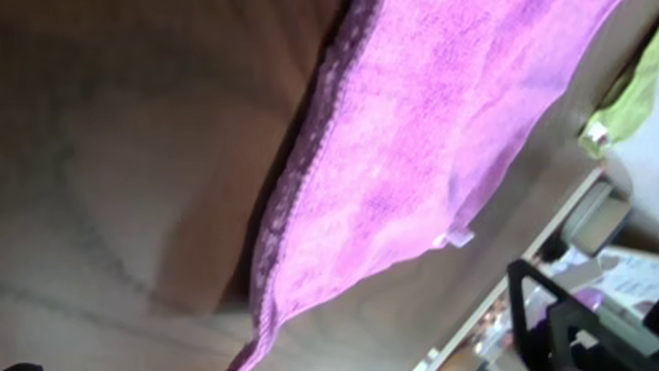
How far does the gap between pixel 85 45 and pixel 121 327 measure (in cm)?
9.6

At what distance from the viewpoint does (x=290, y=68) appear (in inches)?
5.73

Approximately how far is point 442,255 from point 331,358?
0.139 m

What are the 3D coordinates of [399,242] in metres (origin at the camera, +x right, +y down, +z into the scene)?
(0.037, 0.031, 0.290)

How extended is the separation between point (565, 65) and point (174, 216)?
29.2 cm

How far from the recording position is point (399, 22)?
0.163 m

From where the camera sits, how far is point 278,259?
0.192 m

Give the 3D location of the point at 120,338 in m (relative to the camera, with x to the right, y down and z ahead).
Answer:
(-0.065, 0.048, 0.162)

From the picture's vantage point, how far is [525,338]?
42.1cm

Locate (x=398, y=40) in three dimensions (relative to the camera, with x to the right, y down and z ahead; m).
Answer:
(0.021, -0.044, 0.169)

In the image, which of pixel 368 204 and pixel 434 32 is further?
pixel 368 204

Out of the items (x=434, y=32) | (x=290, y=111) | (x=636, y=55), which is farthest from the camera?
(x=636, y=55)

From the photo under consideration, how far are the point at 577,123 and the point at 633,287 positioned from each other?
1.344 m

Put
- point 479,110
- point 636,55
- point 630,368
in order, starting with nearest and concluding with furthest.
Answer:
point 479,110
point 630,368
point 636,55

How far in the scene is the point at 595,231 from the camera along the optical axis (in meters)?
1.400

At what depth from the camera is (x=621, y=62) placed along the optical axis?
1.891ft

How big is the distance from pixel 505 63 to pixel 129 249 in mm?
191

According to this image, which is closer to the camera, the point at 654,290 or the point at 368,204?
the point at 368,204

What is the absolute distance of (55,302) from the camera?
0.129 metres

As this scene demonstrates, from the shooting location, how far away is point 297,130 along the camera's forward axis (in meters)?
0.169

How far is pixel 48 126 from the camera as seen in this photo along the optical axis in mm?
98

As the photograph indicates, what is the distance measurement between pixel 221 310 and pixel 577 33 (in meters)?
0.264
